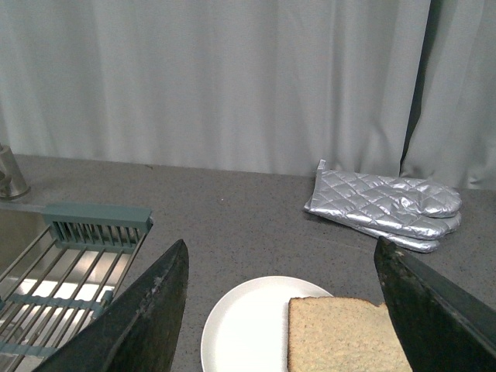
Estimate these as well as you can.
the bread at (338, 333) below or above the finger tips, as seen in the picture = below
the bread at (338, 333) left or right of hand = right
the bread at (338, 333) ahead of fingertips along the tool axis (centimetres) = 14.0
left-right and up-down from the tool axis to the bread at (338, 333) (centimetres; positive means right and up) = (9.2, -24.5)
